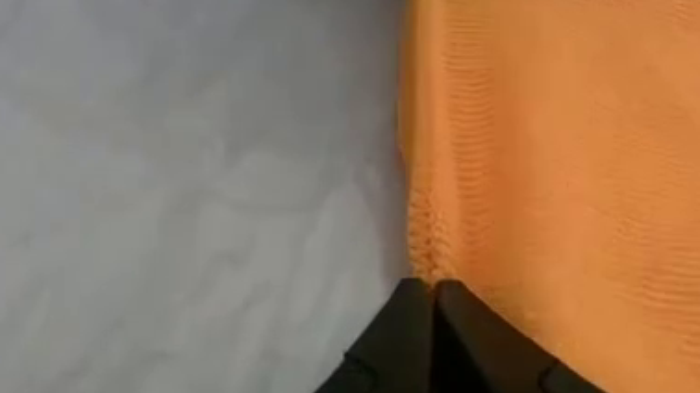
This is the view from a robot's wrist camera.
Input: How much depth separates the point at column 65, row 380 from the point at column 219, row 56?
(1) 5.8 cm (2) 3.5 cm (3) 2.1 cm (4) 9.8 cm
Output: 2
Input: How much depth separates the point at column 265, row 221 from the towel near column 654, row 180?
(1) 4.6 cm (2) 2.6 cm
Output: 2
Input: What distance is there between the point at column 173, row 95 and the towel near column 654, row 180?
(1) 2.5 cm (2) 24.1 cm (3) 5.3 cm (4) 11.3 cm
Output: 4
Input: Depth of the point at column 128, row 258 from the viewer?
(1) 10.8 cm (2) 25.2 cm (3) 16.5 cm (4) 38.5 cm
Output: 1
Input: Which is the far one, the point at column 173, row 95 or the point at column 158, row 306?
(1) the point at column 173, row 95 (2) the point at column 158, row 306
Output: 1
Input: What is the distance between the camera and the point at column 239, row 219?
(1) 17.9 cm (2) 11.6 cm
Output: 2
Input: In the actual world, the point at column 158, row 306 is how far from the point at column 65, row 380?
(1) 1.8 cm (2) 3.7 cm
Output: 1
